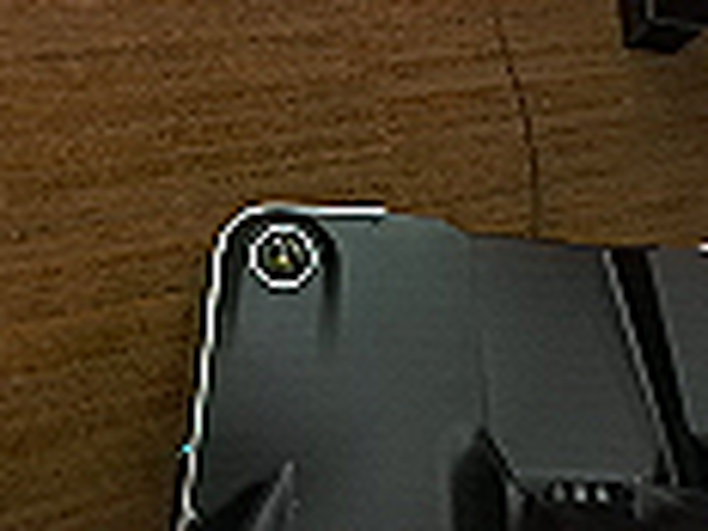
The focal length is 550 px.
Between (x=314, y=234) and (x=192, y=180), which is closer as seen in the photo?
(x=314, y=234)

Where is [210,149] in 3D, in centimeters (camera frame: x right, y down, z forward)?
(-20.2, -16.4, 78.7)

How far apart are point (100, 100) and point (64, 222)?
18.1cm

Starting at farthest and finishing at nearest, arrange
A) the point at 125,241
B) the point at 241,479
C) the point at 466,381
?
the point at 125,241, the point at 466,381, the point at 241,479

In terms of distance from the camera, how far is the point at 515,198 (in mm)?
828

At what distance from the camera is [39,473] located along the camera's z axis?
67.0 centimetres

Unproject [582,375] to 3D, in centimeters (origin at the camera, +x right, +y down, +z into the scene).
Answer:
(21.1, 10.1, 50.5)

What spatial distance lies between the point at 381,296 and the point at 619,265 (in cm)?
26.0

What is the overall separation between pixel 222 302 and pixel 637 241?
0.602 m

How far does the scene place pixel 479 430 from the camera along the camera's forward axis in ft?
1.463

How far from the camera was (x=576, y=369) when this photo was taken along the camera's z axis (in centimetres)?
50.6

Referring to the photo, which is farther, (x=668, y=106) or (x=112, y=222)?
(x=668, y=106)

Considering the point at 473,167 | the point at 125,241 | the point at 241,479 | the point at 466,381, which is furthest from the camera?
the point at 473,167

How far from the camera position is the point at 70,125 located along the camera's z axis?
0.767 metres

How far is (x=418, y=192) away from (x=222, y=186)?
280 mm

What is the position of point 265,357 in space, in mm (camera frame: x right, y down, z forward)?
(-69, 72, 440)

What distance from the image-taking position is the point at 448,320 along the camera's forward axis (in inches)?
18.61

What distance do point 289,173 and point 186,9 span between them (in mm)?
301

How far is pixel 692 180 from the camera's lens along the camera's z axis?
2.998ft

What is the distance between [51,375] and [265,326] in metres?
0.393

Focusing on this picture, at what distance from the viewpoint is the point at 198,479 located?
40.7 cm

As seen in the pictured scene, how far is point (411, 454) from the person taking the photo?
0.431m

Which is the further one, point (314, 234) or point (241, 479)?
point (314, 234)
